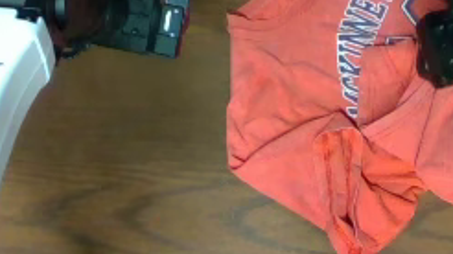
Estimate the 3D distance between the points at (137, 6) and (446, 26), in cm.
27.4
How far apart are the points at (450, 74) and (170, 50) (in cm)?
24.7
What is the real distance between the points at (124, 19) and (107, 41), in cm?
2.5
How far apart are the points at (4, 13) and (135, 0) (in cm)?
19.8
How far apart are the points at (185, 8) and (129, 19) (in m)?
0.05
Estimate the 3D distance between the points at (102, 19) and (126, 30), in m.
0.04
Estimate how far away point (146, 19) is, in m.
0.71
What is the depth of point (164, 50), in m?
0.73
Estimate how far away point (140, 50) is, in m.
0.72
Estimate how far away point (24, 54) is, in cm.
51.8
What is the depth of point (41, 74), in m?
0.55
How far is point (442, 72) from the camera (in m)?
0.75
